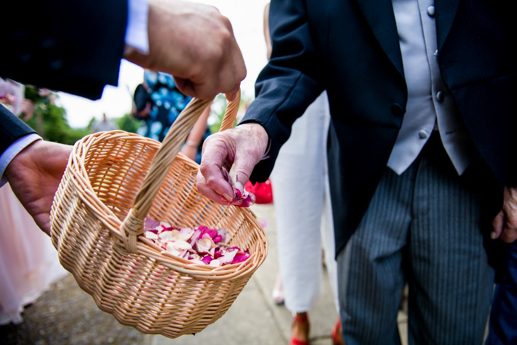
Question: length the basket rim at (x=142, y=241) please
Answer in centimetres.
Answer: 32.0

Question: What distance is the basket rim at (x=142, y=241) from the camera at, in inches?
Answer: 21.5

